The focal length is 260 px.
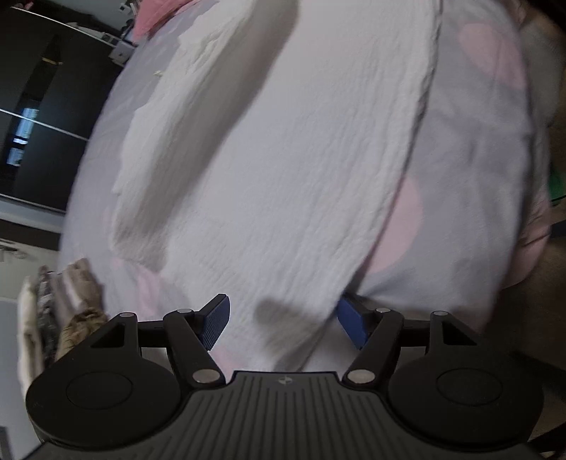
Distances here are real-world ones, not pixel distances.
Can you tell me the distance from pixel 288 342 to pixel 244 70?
0.791 feet

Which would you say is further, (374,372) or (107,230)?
(107,230)

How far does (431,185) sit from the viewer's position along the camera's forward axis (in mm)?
127

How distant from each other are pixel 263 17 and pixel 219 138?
0.474 feet

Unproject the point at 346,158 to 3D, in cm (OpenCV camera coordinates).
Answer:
(3.9, -5.0, 16.0)

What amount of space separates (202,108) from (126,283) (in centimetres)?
25.6

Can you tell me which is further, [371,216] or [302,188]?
[302,188]

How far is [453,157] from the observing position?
0.396 feet

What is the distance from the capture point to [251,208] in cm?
19.9

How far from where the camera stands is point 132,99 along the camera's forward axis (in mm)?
570

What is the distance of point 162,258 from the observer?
0.796 ft

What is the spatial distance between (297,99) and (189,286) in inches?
7.29

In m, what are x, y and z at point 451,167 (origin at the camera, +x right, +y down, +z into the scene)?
(0.092, -0.038, 0.121)

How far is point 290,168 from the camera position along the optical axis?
185mm

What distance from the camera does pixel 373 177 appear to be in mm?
148

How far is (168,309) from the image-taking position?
24.1 cm

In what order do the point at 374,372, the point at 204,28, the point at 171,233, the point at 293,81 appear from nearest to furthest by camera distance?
the point at 374,372
the point at 293,81
the point at 171,233
the point at 204,28

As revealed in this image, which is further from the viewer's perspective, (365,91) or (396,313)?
(365,91)

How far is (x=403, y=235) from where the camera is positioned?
13.3cm

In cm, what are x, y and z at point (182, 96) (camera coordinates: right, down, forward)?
(-9.8, -13.3, 21.0)

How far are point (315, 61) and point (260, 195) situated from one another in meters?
0.129

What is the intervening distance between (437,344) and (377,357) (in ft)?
0.069

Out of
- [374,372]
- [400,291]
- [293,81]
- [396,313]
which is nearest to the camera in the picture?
[374,372]
